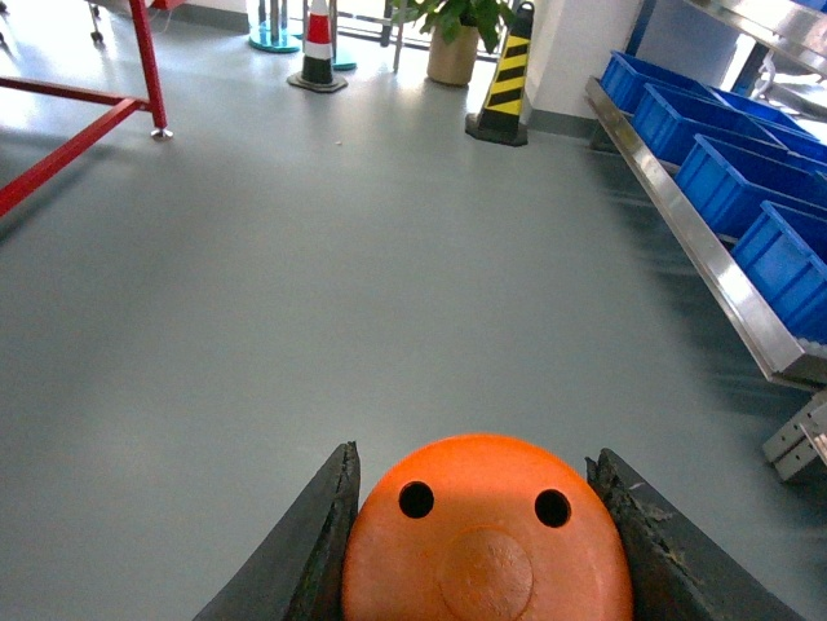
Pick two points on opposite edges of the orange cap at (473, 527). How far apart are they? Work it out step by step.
True size ≈ 3.9 cm
Edges: (354, 527), (614, 527)
Apparent size = 614 - 354 = 260 px
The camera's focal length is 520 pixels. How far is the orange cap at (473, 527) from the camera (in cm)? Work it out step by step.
Distance = focal length · true size / apparent size = 520 · 3.9 / 260 = 7.8 cm
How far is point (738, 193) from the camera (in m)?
1.51
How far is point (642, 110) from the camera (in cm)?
211.9
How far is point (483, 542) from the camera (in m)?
0.07
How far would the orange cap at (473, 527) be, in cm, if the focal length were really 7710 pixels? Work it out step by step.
Distance = focal length · true size / apparent size = 7710 · 3.9 / 260 = 115.7 cm
